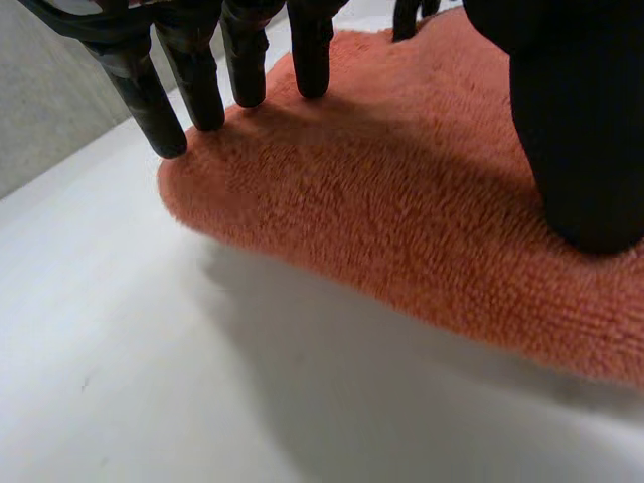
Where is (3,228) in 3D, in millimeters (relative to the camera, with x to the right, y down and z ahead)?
(-346, -17, 424)

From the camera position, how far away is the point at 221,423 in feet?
0.51

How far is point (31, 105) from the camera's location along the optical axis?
0.55m

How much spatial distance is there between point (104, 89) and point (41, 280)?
0.42 meters

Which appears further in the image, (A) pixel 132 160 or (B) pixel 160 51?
(B) pixel 160 51

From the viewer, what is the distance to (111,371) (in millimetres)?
186

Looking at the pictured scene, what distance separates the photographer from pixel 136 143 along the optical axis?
462mm

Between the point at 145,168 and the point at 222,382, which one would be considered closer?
the point at 222,382

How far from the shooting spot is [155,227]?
0.892 feet

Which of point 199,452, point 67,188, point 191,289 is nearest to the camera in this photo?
point 199,452

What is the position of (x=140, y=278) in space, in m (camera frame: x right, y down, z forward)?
(-0.108, 0.020, 0.233)

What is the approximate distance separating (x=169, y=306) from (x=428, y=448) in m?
0.14

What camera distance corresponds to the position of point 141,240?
0.872 feet

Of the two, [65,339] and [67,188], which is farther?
[67,188]

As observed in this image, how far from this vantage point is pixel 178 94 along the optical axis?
59.2 cm

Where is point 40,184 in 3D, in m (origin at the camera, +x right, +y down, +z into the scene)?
(-0.374, -0.080, 0.519)

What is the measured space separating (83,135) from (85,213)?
31.8 cm

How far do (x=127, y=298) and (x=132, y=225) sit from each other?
0.277ft

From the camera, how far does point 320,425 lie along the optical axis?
146 millimetres

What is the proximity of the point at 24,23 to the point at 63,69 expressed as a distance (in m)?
0.06

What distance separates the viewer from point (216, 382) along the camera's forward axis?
6.58 inches

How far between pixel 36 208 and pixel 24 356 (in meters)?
0.28

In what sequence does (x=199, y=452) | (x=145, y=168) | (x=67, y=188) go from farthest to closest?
(x=67, y=188)
(x=145, y=168)
(x=199, y=452)
